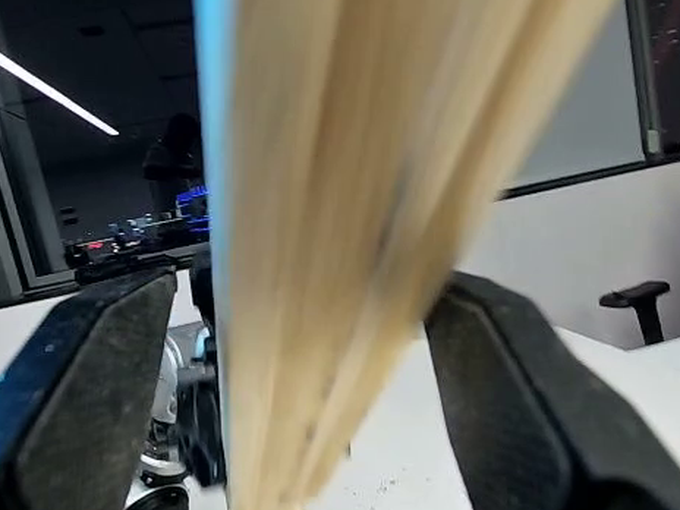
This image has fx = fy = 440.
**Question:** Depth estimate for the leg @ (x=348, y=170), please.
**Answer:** 6.7 centimeters

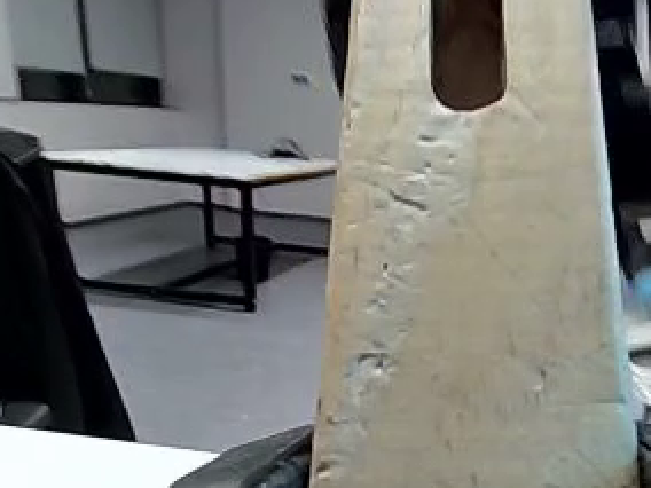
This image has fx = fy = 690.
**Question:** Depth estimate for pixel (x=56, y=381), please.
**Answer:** 111.6 centimeters

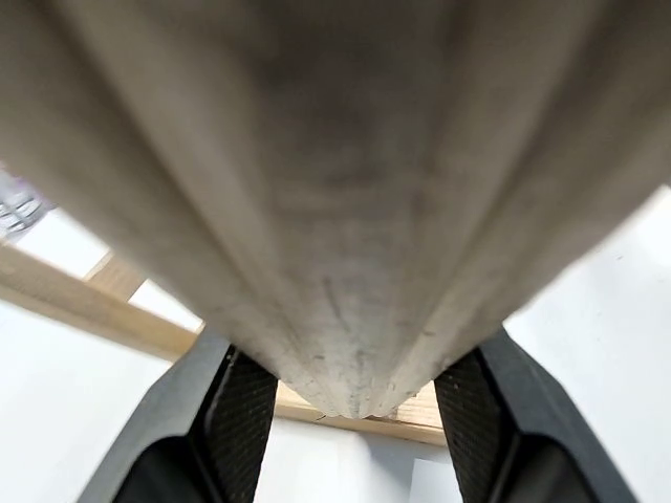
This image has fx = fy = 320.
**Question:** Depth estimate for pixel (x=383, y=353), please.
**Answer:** 6.7 centimeters

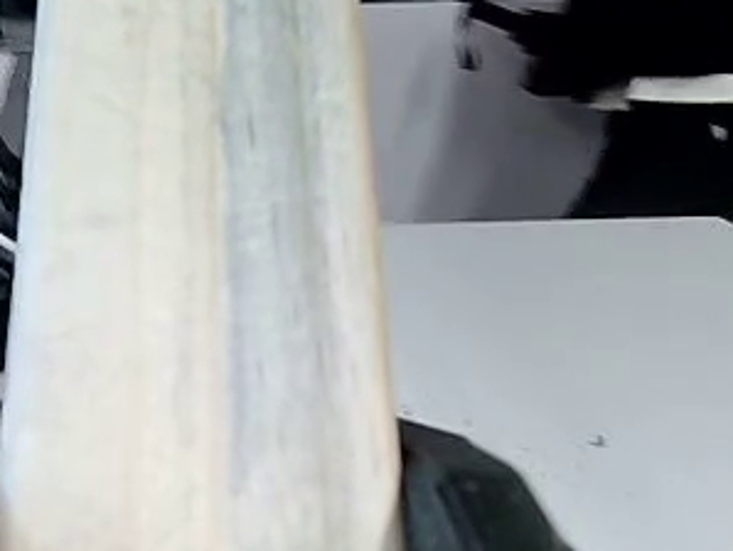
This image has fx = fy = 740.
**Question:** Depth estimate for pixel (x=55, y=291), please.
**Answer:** 8.0 centimeters

